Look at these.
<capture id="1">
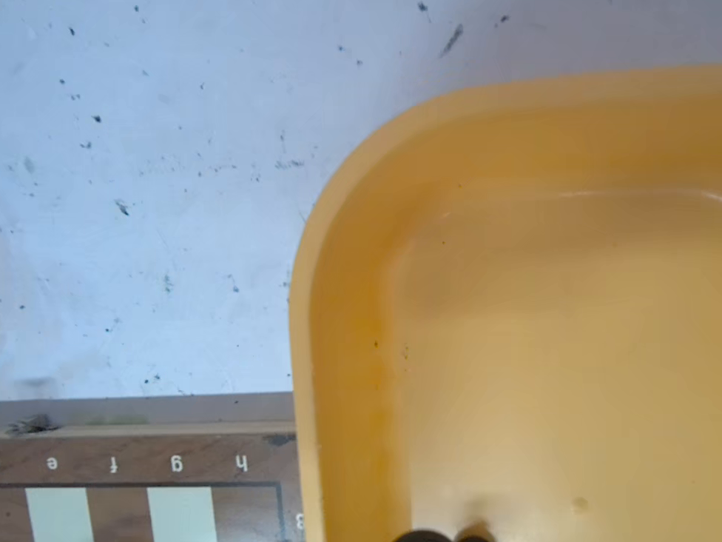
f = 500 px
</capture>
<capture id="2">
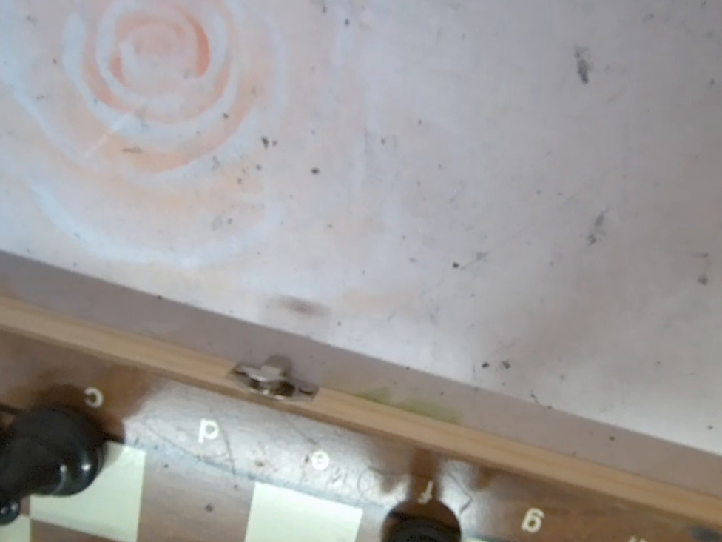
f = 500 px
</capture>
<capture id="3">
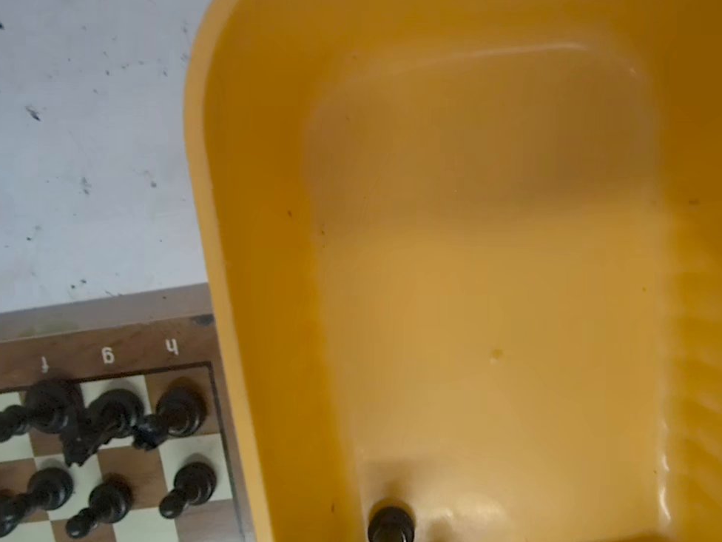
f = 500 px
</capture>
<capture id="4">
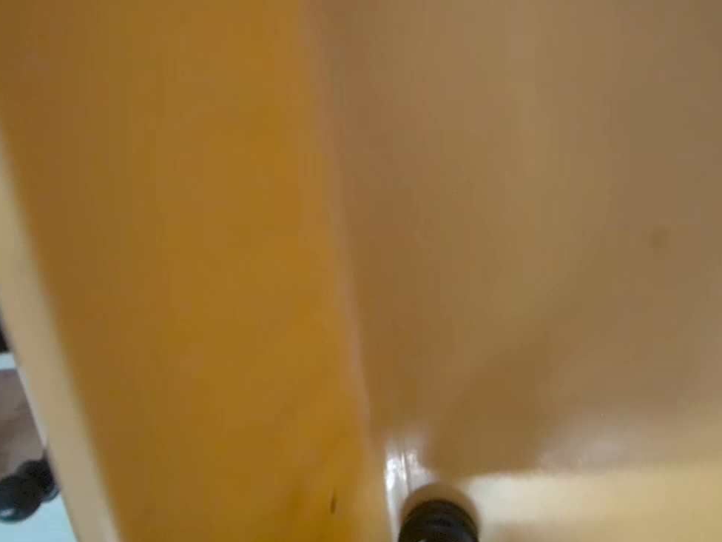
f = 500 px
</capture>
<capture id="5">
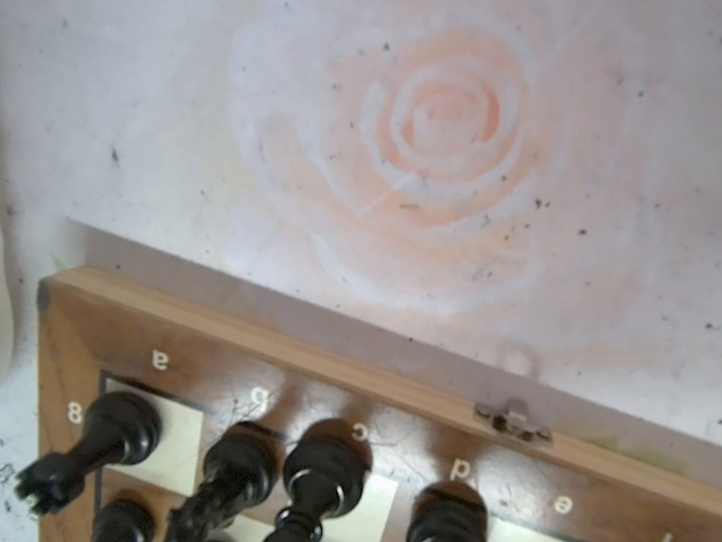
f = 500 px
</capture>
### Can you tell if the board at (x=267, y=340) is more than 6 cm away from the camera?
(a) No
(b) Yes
b

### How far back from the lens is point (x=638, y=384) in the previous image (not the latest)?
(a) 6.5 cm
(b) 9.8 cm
b

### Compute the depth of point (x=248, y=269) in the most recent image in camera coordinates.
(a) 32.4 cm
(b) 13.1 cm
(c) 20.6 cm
b

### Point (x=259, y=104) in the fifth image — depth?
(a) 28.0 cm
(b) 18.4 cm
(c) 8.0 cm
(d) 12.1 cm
d

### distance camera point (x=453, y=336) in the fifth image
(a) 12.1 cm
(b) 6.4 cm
a

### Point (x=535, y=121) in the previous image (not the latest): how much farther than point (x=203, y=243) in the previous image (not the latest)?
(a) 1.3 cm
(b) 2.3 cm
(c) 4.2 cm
b

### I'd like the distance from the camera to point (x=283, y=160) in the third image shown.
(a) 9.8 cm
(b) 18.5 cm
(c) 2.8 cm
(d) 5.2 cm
b

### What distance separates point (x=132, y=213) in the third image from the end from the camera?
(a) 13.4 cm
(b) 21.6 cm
b

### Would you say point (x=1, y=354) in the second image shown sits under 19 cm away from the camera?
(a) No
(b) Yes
b

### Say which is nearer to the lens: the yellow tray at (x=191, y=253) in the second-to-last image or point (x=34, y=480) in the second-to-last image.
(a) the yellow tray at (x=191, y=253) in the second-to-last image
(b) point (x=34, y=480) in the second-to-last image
a

